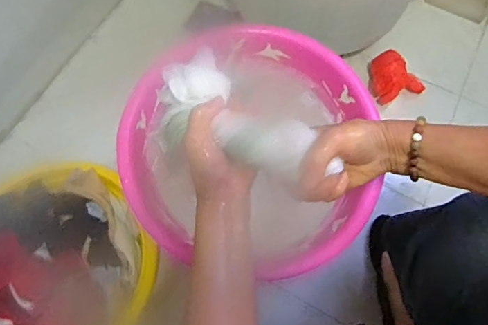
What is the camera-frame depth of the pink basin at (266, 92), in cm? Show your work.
Opposite edges: (120, 178), (383, 178)
Actual size parallel to the image plane: about 39.5 cm
Apparent size = 383 - 120 = 263 px
Focal length: about 420 px
Distance from the camera = focal length * actual size / apparent size = 420 * 39.5 / 263 = 63.1 cm
